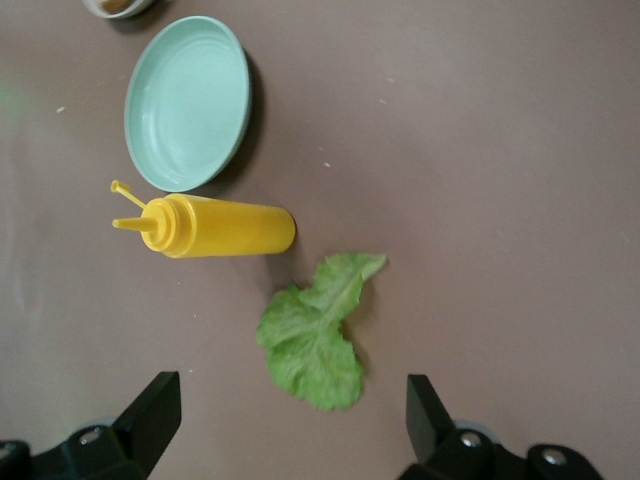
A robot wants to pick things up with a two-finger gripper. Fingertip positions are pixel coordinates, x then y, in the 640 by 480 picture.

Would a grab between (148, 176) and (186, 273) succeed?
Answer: Yes

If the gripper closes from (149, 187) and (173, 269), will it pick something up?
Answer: Yes

